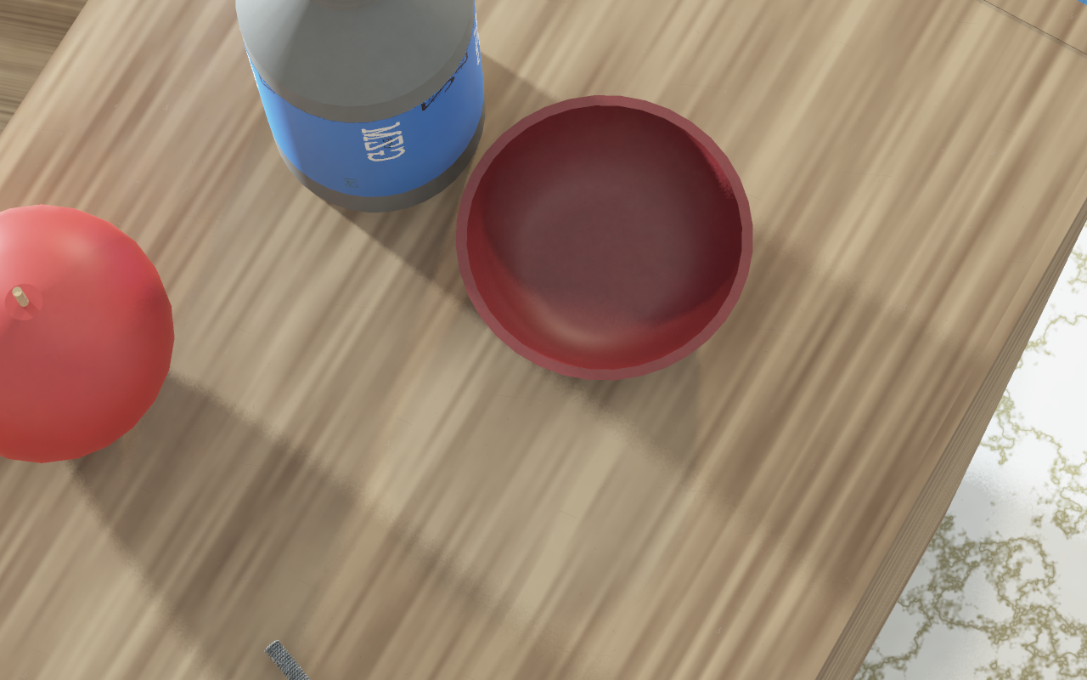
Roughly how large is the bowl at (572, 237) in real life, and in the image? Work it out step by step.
Real size ≈ 8.1 cm
Endpoints: (456, 237), (752, 237)
Size in pixels = 752 - 456 = 296 px
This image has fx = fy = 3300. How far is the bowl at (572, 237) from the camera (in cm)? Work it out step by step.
Distance from the camera = focal length * real size / size in pixels = 3300 * 8.1 / 296 = 90.3 cm
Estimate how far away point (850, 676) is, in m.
1.395
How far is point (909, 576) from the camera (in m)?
1.497
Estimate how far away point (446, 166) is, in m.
0.911
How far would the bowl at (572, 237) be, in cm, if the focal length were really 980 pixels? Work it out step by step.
Distance from the camera = focal length * real size / size in pixels = 980 * 8.1 / 296 = 26.8 cm
